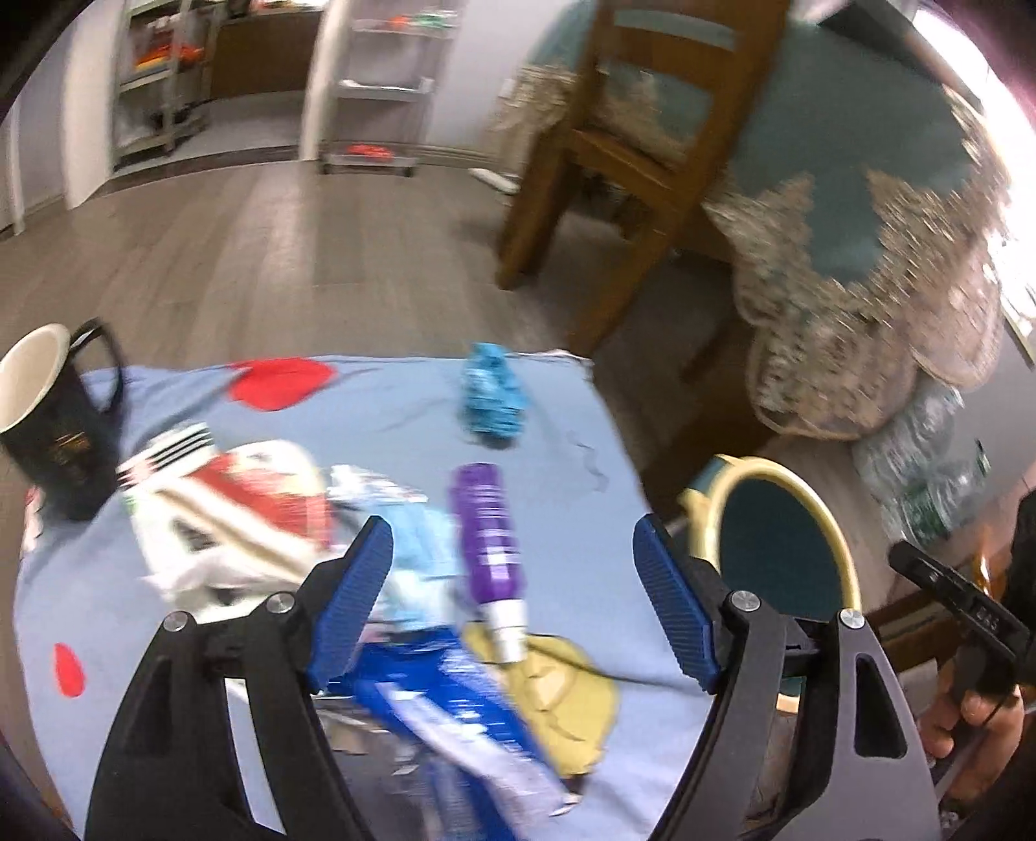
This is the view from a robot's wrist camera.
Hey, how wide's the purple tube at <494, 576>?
~3.1 centimetres.
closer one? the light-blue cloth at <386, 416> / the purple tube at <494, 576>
The purple tube.
